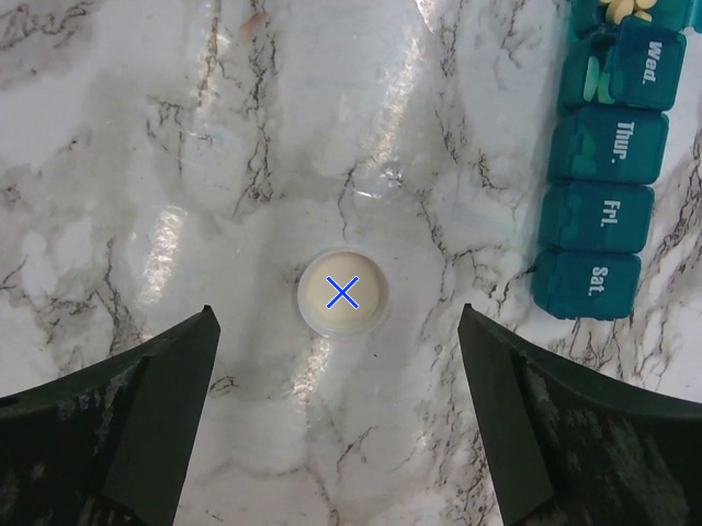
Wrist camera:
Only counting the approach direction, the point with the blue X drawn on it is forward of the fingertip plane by 1.4 inches.
